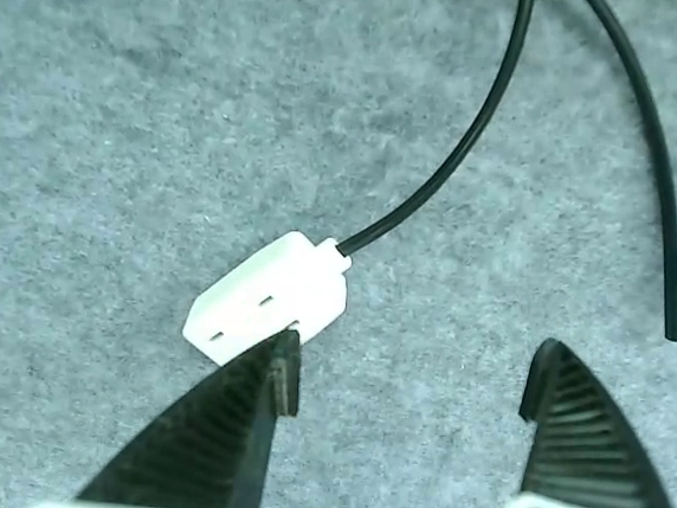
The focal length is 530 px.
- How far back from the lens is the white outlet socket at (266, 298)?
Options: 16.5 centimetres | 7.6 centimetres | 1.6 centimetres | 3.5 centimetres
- 16.5 centimetres
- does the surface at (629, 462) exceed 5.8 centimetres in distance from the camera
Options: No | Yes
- Yes
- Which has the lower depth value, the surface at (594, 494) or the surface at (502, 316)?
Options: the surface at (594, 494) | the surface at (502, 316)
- the surface at (594, 494)
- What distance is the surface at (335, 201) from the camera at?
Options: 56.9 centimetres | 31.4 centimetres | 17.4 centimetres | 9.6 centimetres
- 17.4 centimetres
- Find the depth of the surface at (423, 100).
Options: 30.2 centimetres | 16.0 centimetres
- 16.0 centimetres
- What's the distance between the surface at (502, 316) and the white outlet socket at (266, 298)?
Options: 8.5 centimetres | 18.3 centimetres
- 8.5 centimetres
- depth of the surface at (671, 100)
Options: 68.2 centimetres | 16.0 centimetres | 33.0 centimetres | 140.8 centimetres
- 16.0 centimetres
